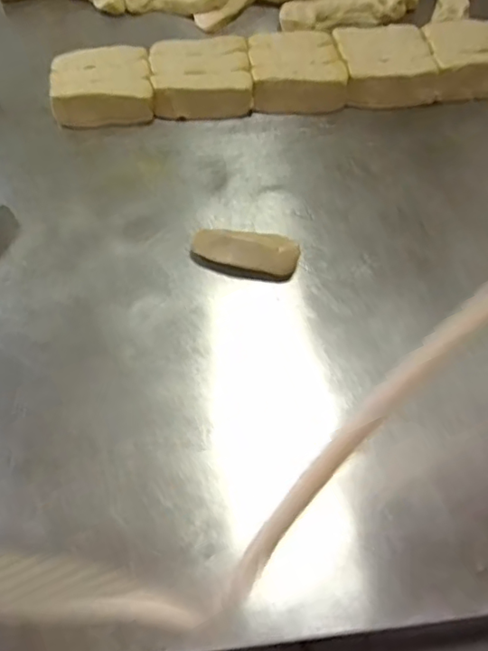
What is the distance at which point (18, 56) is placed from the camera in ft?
2.412

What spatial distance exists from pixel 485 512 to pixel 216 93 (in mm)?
509

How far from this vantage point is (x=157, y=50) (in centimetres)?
66.9

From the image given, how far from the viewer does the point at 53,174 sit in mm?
626

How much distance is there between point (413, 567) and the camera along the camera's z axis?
45.4 cm

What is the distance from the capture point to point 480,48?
670mm

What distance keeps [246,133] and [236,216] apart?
12.5cm

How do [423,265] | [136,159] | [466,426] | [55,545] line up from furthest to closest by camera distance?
[136,159], [423,265], [466,426], [55,545]

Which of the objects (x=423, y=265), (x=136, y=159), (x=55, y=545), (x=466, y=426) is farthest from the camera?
(x=136, y=159)

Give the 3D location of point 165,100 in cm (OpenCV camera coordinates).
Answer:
(-9.2, -26.3, 65.3)

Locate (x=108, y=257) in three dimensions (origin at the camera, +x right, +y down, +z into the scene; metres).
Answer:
(-0.142, -0.072, 0.583)

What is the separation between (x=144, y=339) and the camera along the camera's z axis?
53.6 centimetres

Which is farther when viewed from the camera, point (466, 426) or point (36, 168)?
point (36, 168)

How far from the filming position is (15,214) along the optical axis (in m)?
0.602

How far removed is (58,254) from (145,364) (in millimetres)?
162

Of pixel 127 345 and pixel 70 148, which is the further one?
pixel 70 148

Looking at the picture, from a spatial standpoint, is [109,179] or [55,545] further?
[109,179]

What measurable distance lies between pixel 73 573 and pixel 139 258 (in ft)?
1.088

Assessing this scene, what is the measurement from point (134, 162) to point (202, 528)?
0.405 m

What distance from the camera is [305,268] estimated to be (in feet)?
1.894

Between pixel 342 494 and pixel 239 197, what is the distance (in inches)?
12.90

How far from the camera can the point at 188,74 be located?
64.9cm

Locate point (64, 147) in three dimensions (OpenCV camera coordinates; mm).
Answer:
(-209, -207, 643)
